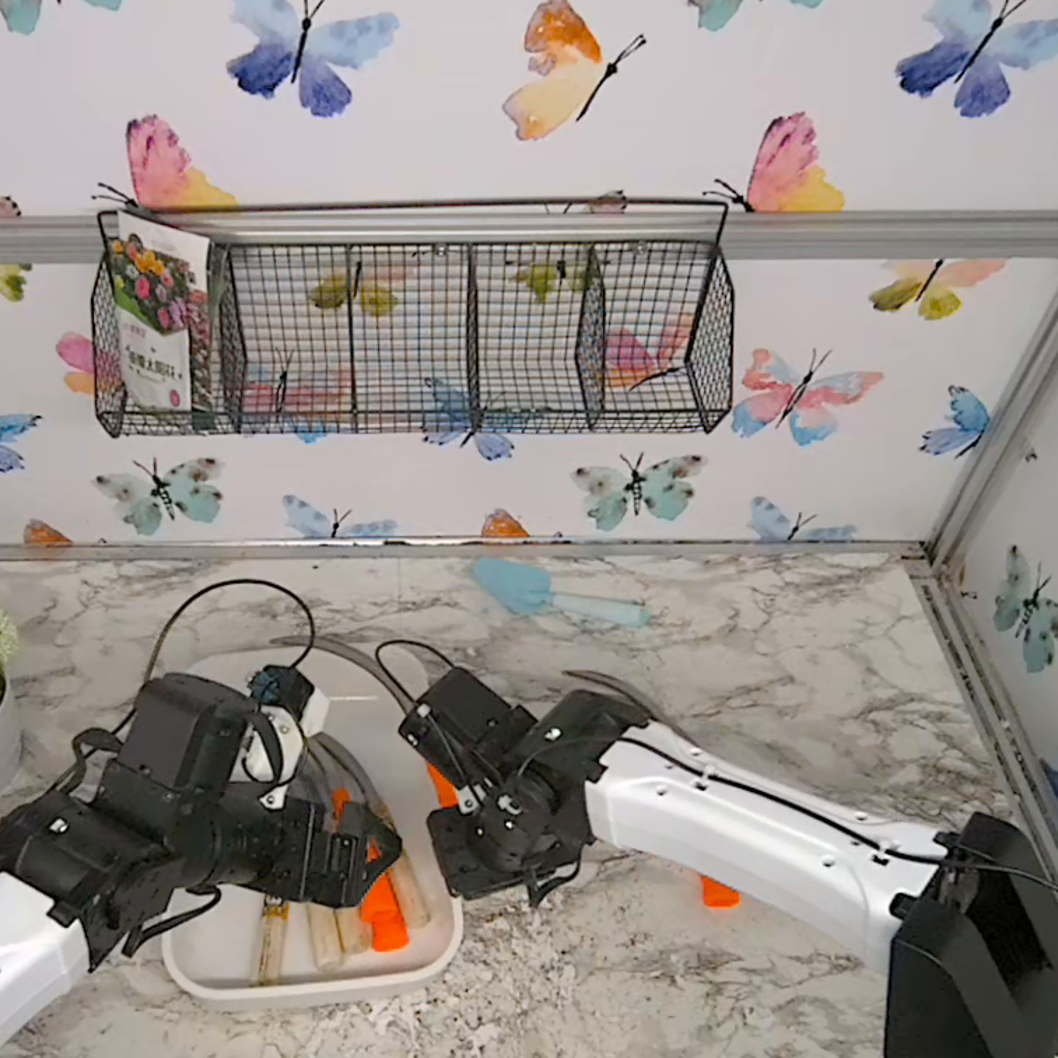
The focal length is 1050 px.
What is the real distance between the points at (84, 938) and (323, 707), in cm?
25.1
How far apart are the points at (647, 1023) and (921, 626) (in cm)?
57.8
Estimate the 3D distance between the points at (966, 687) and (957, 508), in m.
0.216
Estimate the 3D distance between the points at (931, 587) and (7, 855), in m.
1.097
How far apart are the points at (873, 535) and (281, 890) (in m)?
0.929
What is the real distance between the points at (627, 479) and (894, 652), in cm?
34.7
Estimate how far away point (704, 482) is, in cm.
122.0
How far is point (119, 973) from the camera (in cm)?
91.9
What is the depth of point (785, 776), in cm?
103.9
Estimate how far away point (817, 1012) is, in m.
0.893
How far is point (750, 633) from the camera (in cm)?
115.9
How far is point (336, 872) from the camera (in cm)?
67.3
